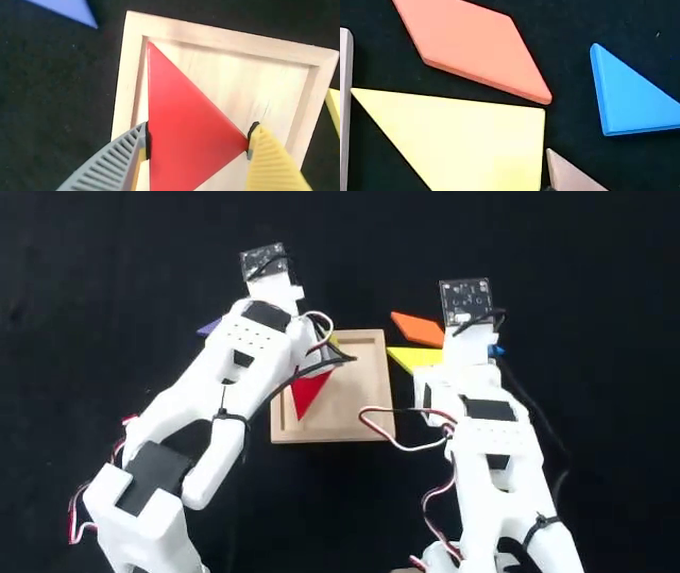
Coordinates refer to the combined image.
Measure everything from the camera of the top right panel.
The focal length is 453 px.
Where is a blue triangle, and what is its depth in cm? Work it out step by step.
Position in the image: (634, 97)
Opposite edges: (607, 136), (648, 81)
Size in pixels = sqrt((648 - 607)^2 + (136 - 81)^2) = 69 px
Actual size: about 2.5 cm
Distance = focal length * actual size / size in pixels = 453 * 2.5 / 69 = 16.4 cm
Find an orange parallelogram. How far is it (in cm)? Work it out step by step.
Position in the image: (468, 36)
Opposite edges: (454, 74), (478, 5)
Size in pixels = sqrt((478 - 454)^2 + (74 - 5)^2) = 73 px
Actual size: about 2.8 cm
Distance = focal length * actual size / size in pixels = 453 * 2.8 / 73 = 17.4 cm
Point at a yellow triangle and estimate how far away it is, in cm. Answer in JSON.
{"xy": [475, 156], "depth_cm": 15.9}
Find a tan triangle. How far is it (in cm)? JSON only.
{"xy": [586, 189], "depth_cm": 16.0}
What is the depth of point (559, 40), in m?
0.17
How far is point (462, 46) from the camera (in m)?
0.17
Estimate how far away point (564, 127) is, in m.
0.17
